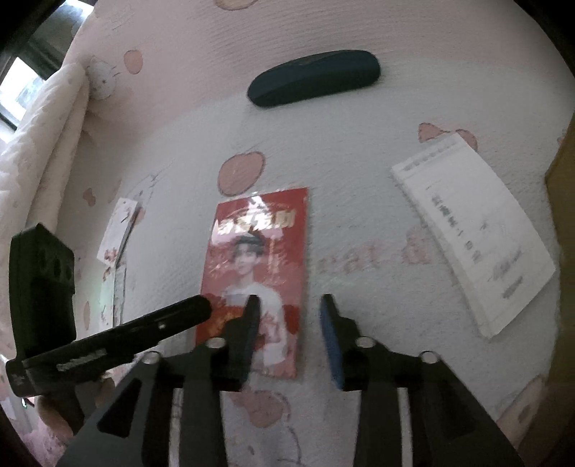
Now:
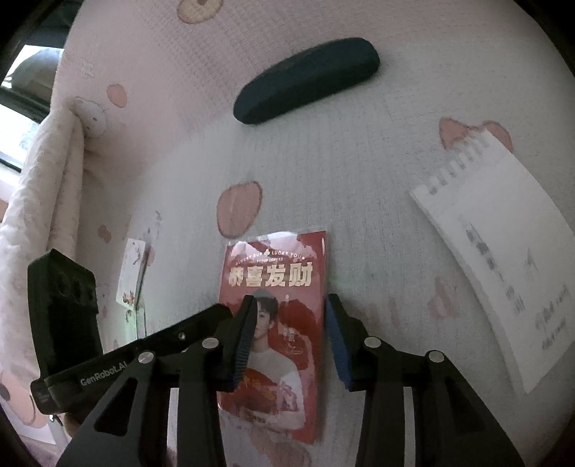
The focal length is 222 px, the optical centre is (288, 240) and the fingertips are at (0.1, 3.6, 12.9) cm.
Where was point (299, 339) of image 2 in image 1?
[282, 270]
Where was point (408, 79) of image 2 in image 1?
[401, 88]
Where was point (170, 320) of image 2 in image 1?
[153, 273]
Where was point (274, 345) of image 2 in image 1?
[259, 279]
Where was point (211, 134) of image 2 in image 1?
[220, 109]
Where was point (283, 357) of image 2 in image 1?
[267, 289]
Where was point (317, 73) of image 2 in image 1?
[329, 72]
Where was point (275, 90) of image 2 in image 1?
[289, 81]
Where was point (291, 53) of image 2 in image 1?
[307, 53]
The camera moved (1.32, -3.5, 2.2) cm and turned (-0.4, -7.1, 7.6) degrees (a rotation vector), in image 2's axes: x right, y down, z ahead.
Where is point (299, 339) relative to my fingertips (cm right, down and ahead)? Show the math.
Match in image 1: (282, 270)
Lens distortion: too large to triangulate
Depth ≈ 11.6 cm
Right of the camera ≈ 0.6 cm
Down from the camera ≈ 5.6 cm
From the fingertips = (right, down, depth) - fingertips = (0.6, 5.6, 11.6) - (0.1, 3.6, 12.9) = (0.5, 2.0, -1.3) cm
Would the fingertips close on that exact spot? maybe
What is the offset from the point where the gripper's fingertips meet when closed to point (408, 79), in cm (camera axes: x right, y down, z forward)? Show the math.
Match in image 1: (401, 88)
Lens distortion: too large to triangulate
Depth ≈ 12.0 cm
Right of the camera ≈ 9.4 cm
Down from the camera ≈ -12.7 cm
From the fingertips = (right, down, depth) - fingertips = (9.4, -12.7, 12.0) - (0.1, 3.6, 12.9) = (9.3, -16.3, -0.9) cm
Would the fingertips close on that exact spot? no
